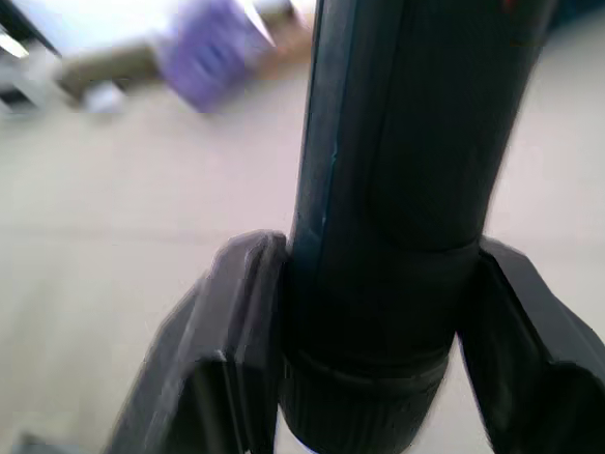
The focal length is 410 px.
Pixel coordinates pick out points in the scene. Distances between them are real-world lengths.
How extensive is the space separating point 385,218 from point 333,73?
0.076 feet

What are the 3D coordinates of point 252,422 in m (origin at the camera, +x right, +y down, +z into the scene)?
(-0.008, 0.029, 0.061)

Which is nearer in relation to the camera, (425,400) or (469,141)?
(469,141)

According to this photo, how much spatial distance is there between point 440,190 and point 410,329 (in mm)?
26

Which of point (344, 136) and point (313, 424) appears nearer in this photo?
point (344, 136)

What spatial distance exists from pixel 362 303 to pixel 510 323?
23 millimetres

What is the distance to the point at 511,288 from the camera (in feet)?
0.216

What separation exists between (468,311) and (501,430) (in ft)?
0.071

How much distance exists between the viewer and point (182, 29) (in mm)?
483

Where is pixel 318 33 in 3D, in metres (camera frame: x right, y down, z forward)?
(0.003, -0.031, 0.064)

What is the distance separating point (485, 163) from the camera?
6.1 cm

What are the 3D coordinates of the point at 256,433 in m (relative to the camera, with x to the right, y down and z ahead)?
(-0.007, 0.032, 0.062)

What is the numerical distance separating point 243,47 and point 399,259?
19.08 inches

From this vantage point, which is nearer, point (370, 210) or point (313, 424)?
point (370, 210)

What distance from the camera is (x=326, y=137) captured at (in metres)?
0.063

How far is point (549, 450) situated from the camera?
0.201 feet

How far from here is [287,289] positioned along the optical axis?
79 millimetres

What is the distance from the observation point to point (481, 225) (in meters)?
0.069

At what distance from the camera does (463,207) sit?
6.3 cm

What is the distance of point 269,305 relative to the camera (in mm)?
66
